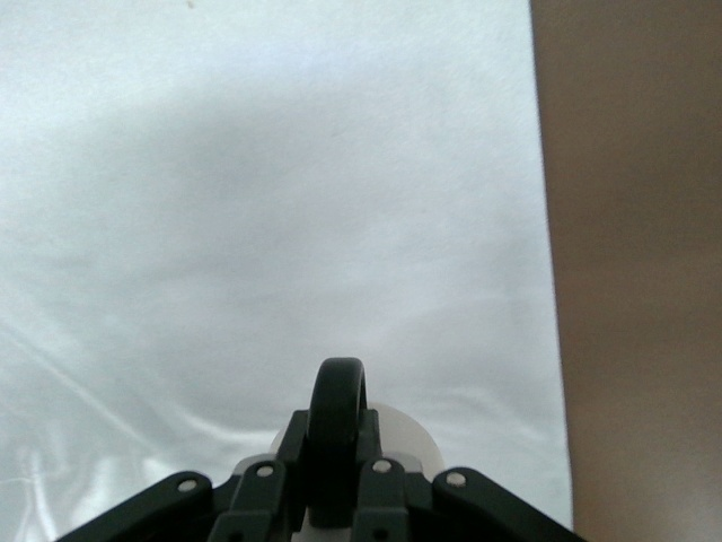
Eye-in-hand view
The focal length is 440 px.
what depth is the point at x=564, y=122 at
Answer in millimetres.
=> 214mm
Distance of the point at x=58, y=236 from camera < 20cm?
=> no
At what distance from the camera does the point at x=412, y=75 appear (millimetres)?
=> 210mm
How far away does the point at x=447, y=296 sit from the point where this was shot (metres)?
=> 0.260m
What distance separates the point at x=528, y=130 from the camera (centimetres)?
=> 21.7cm
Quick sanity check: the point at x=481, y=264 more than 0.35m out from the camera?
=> no
